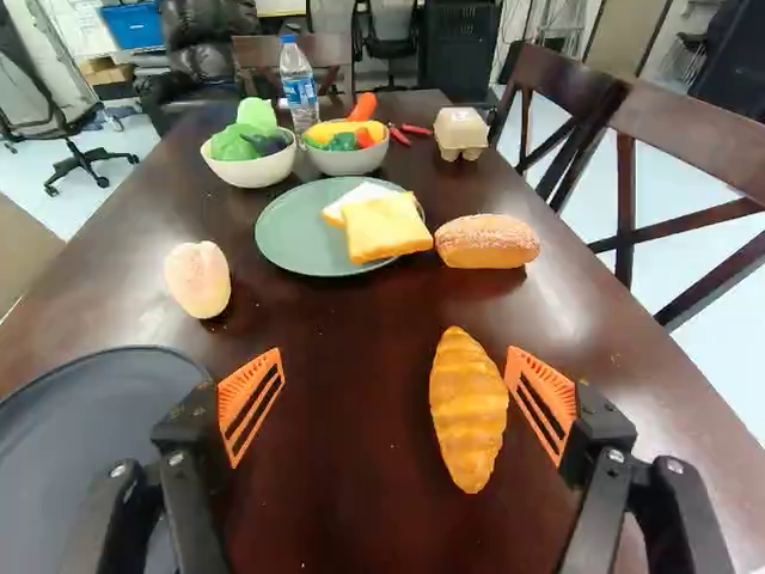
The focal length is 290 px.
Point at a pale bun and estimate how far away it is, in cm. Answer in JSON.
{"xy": [196, 279], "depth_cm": 31.1}
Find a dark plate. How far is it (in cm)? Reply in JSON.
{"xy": [85, 420], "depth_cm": 25.3}
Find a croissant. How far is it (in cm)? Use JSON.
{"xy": [470, 405], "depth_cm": 22.2}
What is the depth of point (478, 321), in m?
0.328
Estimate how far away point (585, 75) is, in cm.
55.6
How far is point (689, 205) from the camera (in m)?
1.723
